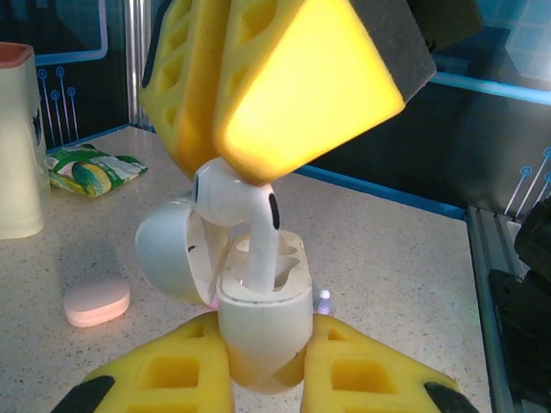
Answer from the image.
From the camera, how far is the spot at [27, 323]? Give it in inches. 13.2in
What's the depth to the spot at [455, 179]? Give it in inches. 26.9in
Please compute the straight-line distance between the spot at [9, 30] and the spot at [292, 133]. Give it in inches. 27.3in
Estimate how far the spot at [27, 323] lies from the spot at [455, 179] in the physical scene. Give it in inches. 26.5in
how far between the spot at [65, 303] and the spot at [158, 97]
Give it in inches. 12.3in
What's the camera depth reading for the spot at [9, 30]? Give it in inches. 22.0in
